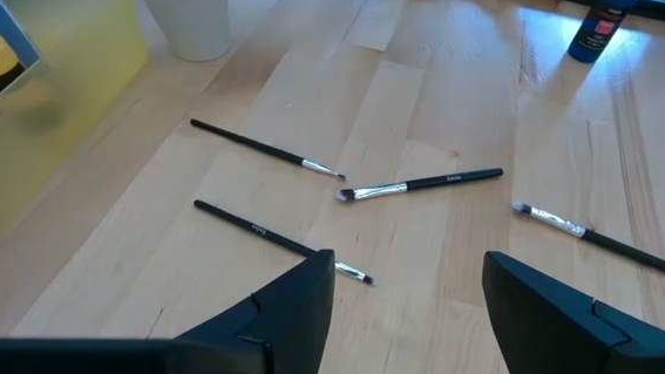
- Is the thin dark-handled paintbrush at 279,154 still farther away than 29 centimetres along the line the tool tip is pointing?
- nope
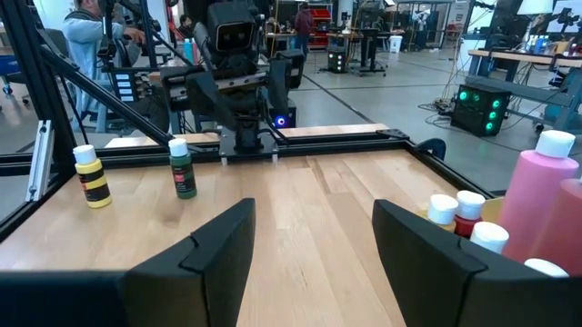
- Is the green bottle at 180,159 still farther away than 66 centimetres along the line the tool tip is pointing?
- nope
